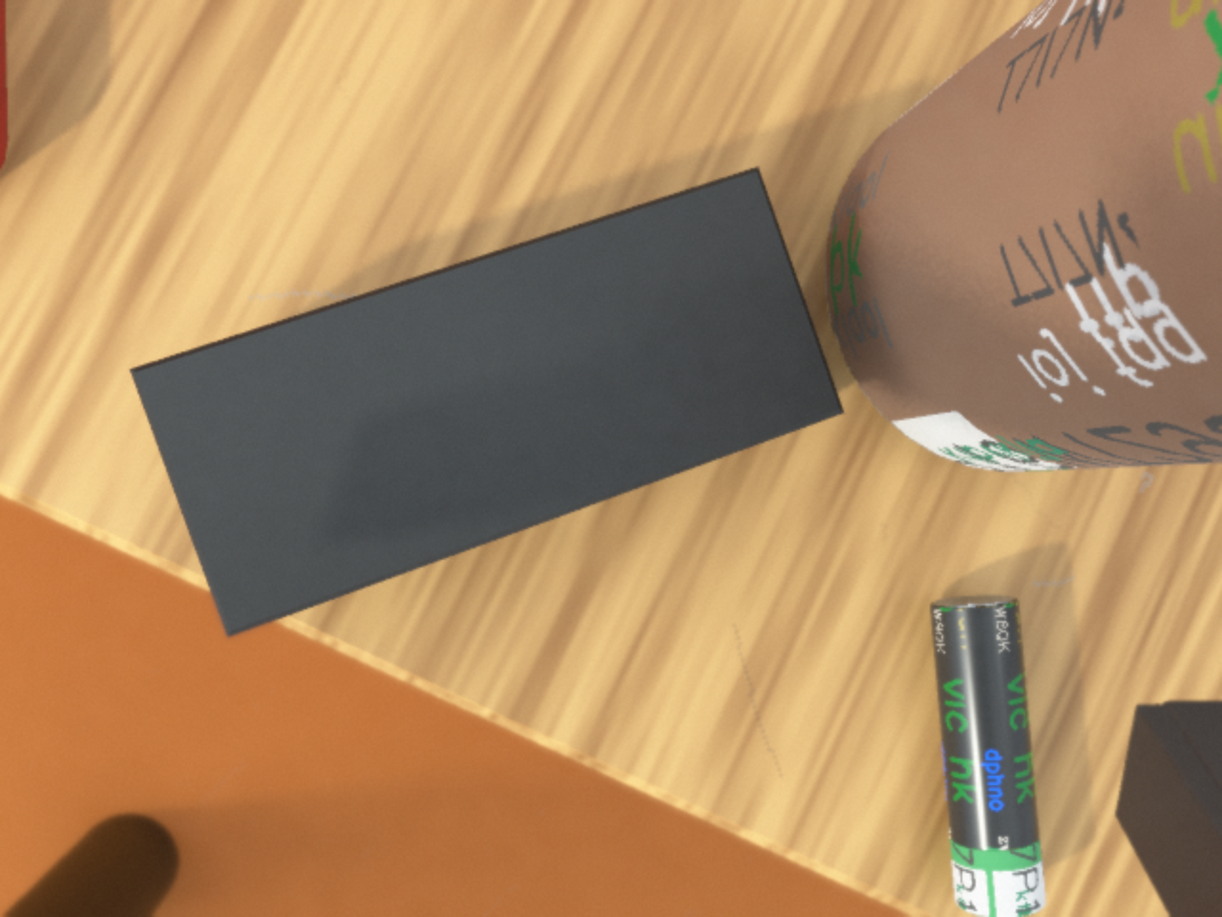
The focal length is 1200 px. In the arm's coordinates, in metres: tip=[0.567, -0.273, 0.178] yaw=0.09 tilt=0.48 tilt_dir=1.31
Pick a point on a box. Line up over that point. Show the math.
Box: pixel (485, 398)
Where the gripper would land: (492, 652)
Gap right in the image ≈ -0.002 m
Gap up in the image ≈ 0.038 m
Image right, in the arm's axes = (cos(yaw), sin(yaw)) = (cos(0.09), sin(0.09)) = (0.996, 0.090)
Image up, in the arm's axes = (-sin(yaw), cos(yaw)) = (-0.090, 0.996)
Move = gap right * image right + gap up * image up = -0.002 * (0.996, 0.090) + 0.038 * (-0.090, 0.996) = (-0.005, 0.038) m
Target = tip + move = (0.567, -0.273) + (-0.005, 0.038) = (0.562, -0.235) m
Length of the move = sqrt((-0.005)^2 + 0.038^2) = 0.038 m
Lined up already (within 0.02 m)? 0.038 >= 0.02, so no
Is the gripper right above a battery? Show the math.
Battery: pixel (988, 755)
Where the gripper would land: (492, 652)
Gap right in the image ≈ 0.078 m
Gap up in the image ≈ -0.017 m
Image right, in the arm's axes = (cos(yaw), sin(yaw)) = (cos(0.09), sin(0.09)) = (0.996, 0.090)
Image up, in the arm's axes = (-sin(yaw), cos(yaw)) = (-0.090, 0.996)
Move = gap right * image right + gap up * image up = 0.078 * (0.996, 0.090) + (-0.017) * (-0.090, 0.996) = (0.079, -0.010) m
Target = tip + move = (0.567, -0.273) + (0.079, -0.010) = (0.646, -0.283) m
Length of the move = sqrt(0.079^2 + (-0.010)^2) = 0.080 m
Lined up (within 0.02 m)? 0.080 >= 0.02, so no
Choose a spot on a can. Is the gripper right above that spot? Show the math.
Can: pixel (1156, 239)
Where the gripper would land: (492, 652)
Gap right in the image ≈ 0.059 m
Gap up in the image ≈ 0.048 m
Image right, in the arm's axes = (cos(yaw), sin(yaw)) = (cos(0.09), sin(0.09)) = (0.996, 0.090)
Image up, in the arm's axes = (-sin(yaw), cos(yaw)) = (-0.090, 0.996)
Move = gap right * image right + gap up * image up = 0.059 * (0.996, 0.090) + 0.048 * (-0.090, 0.996) = (0.054, 0.053) m
Target = tip + move = (0.567, -0.273) + (0.054, 0.053) = (0.621, -0.220) m
Length of the move = sqrt(0.054^2 + 0.053^2) = 0.076 m
Lined up (within 0.02 m)? 0.076 >= 0.02, so no
